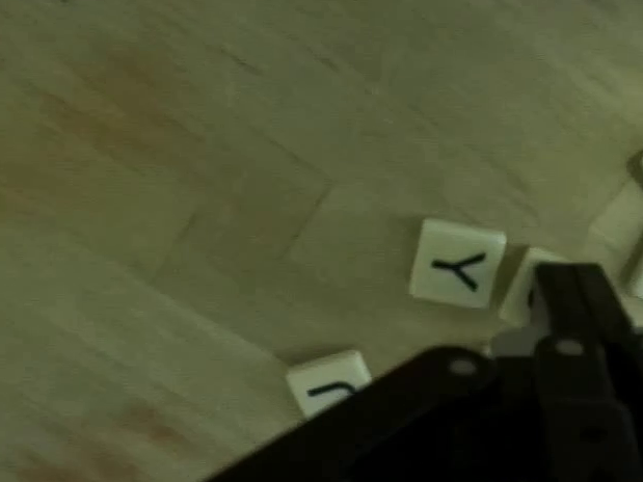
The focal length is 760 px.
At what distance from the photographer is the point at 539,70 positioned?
0.151 metres

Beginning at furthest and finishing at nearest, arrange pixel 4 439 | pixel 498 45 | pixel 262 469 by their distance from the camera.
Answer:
1. pixel 4 439
2. pixel 498 45
3. pixel 262 469

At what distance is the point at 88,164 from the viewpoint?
0.174 metres

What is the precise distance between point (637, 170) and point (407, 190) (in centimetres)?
5.0

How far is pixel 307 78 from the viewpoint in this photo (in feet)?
0.522

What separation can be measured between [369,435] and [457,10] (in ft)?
0.289

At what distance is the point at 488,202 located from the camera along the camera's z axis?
0.539ft

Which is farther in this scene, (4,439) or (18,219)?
(4,439)

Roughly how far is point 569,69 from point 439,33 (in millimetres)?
28

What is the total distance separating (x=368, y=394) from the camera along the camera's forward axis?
0.113 metres

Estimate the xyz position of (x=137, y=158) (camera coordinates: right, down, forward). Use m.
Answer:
(-0.039, -0.018, 0.172)

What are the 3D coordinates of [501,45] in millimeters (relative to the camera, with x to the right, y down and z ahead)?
(36, -40, 150)

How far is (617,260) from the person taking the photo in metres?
0.166

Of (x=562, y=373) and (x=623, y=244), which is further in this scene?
(x=623, y=244)

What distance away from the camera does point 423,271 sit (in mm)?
169

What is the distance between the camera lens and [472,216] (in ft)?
0.546

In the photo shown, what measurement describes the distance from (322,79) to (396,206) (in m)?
0.032

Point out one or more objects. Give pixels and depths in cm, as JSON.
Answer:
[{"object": "partly covered tile", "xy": [329, 380], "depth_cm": 18.4}]
